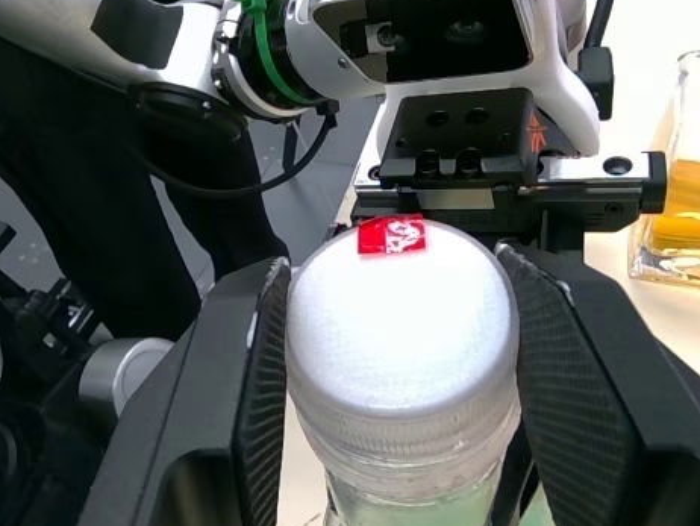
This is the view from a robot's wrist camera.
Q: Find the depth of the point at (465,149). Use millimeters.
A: That's 150 millimeters.
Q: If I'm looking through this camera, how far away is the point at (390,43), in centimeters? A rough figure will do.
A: The depth is 13 centimeters.
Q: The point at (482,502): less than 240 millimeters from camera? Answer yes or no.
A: yes
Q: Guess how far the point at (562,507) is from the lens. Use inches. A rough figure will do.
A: I'd say 3 inches.
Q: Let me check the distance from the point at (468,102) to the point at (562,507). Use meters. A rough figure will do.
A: Straight line: 0.11 meters.
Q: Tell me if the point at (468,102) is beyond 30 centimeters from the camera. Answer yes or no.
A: no
